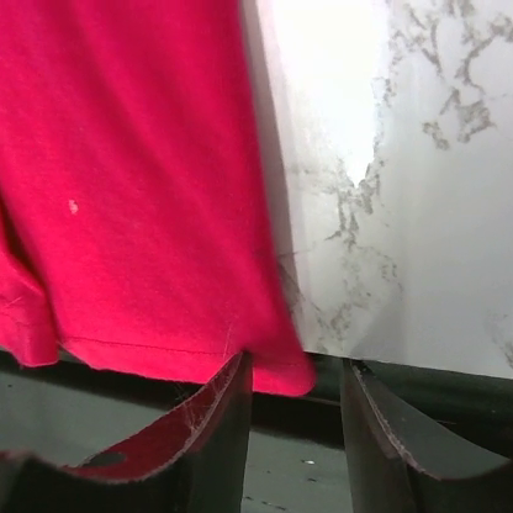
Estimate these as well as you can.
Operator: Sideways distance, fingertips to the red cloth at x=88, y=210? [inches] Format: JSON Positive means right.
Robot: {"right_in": -2.4}
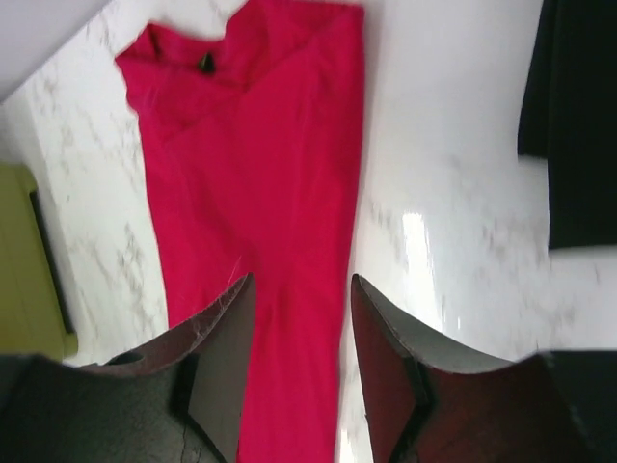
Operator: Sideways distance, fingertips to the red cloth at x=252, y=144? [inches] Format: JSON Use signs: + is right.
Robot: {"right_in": -1.5}
